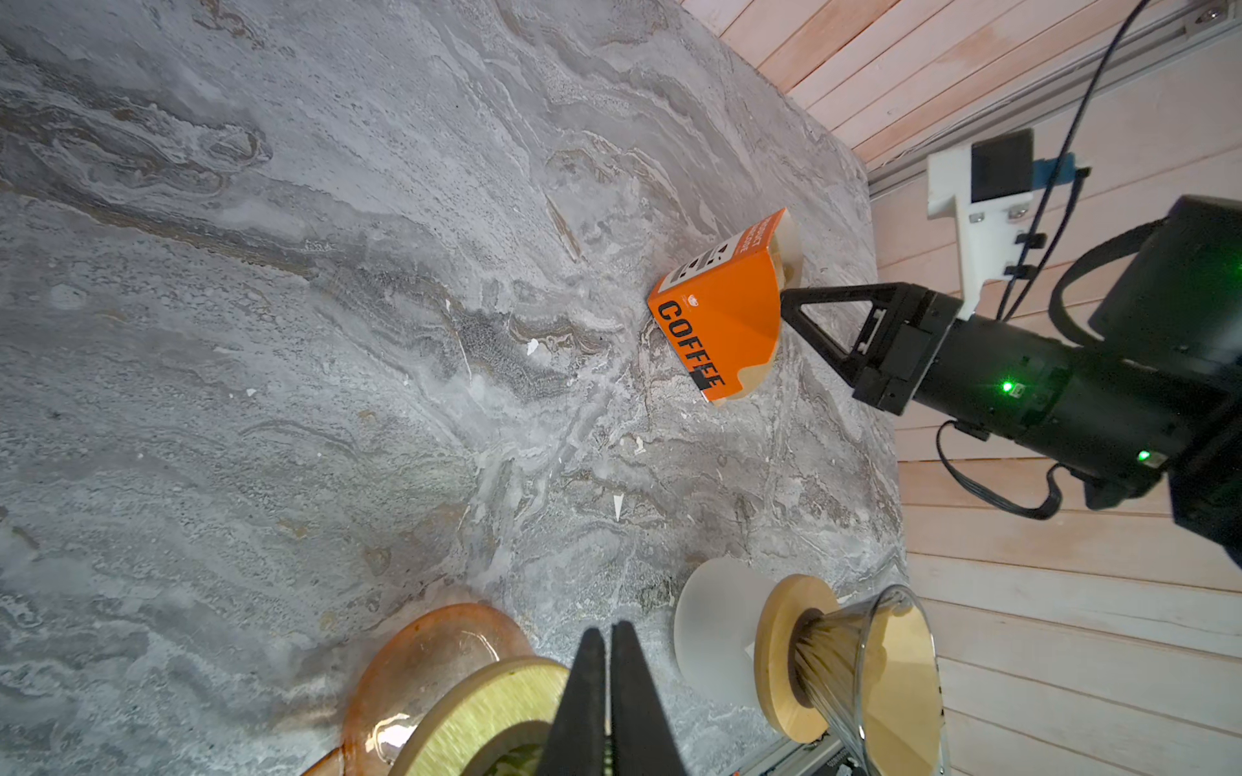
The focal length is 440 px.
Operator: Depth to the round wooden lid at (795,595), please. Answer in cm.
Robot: 30.5
